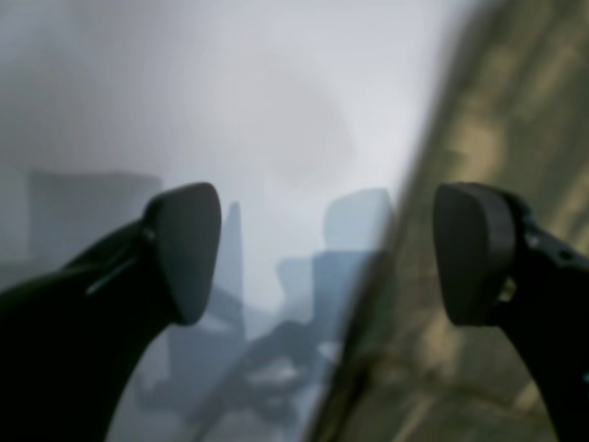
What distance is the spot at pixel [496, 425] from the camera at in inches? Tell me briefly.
The distance between the lens and the spot at pixel [496, 425] is 5.8 in.
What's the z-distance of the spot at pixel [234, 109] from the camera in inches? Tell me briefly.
The range from the camera to the spot at pixel [234, 109] is 5.4 in.
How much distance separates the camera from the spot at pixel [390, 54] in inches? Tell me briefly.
The camera is separated from the spot at pixel [390, 54] by 5.2 in.
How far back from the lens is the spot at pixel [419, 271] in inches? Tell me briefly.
From the viewpoint of this photo, the spot at pixel [419, 271] is 5.5 in away.
